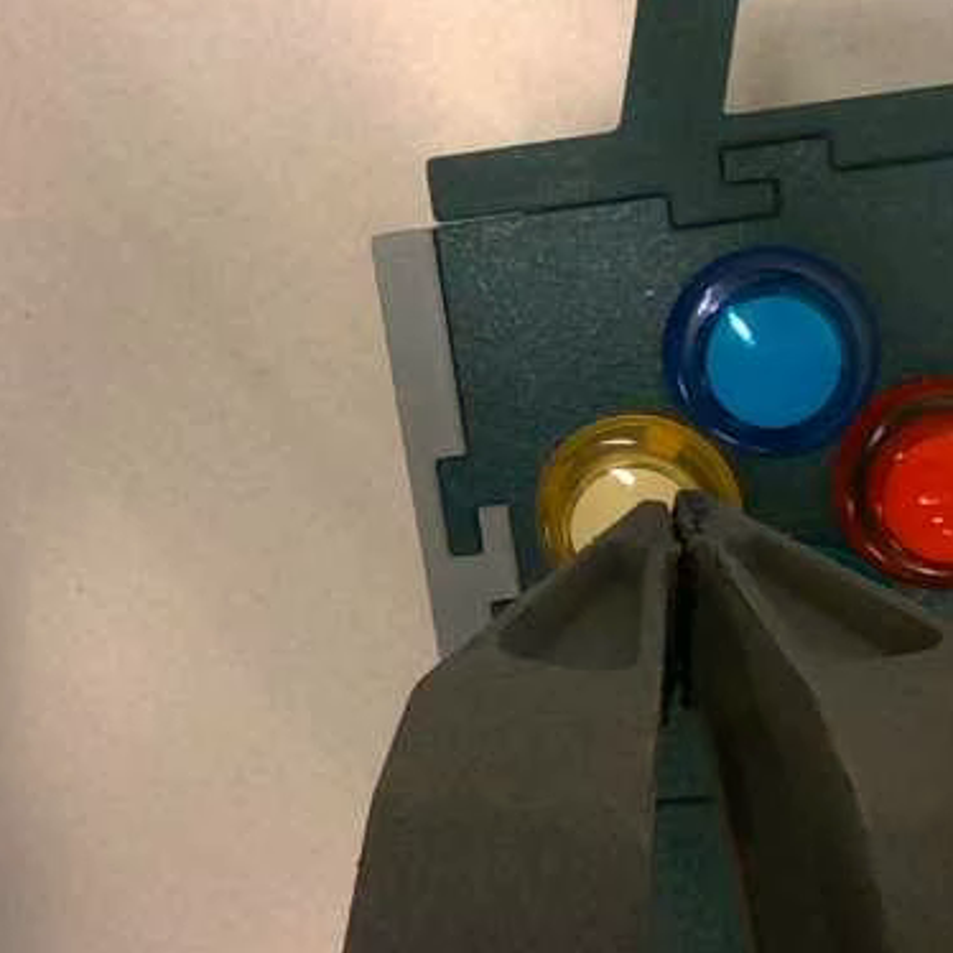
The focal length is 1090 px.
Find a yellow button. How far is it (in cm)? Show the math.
Location: (617, 472)
Endpoints: (537, 505), (716, 446)
Apparent size = √((716 − 537)² + (505 − 446)²) = 188 px
Actual size ≈ 3.0 cm
Distance from the camera = focal length × actual size / apparent size = 1090 × 3.0 / 188 = 17.4 cm
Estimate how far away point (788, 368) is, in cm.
16.0
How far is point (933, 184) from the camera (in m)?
0.161
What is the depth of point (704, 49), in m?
0.163
